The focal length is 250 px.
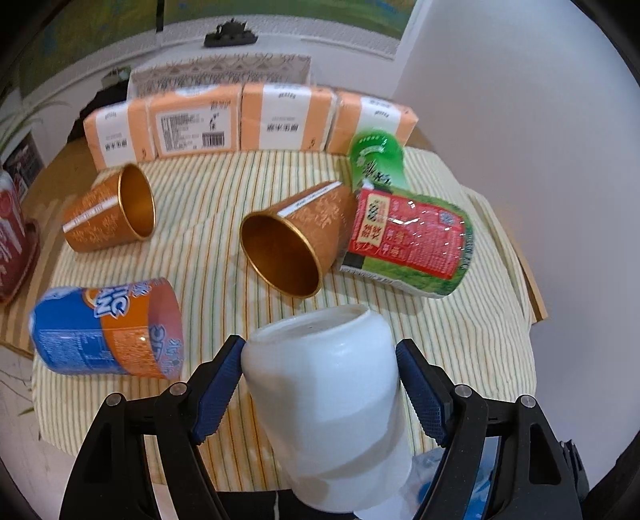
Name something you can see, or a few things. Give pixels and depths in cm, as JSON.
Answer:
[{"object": "plain white cup", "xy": [326, 404], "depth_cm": 7.8}, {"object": "striped cloth", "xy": [459, 340], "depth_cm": 20.9}]

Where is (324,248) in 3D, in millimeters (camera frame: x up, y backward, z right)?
(16, -158, 2)

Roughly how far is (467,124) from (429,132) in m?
0.300

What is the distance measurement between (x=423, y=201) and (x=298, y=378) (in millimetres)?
152

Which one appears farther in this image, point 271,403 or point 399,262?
point 399,262

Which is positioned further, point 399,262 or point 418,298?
point 418,298

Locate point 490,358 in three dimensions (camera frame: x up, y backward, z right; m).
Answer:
(-0.091, -0.204, 0.179)

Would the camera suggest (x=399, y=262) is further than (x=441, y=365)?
No

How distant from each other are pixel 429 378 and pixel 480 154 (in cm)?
110.5

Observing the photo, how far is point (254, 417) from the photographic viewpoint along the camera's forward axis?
5.77 inches

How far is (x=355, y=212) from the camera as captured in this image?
161 millimetres

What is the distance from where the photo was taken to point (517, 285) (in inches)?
11.40

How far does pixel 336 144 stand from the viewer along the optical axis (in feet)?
0.973

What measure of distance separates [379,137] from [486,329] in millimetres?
246

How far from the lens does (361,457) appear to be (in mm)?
78

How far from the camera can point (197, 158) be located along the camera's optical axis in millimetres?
260

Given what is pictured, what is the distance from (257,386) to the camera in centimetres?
8.7

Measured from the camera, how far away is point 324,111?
0.251m
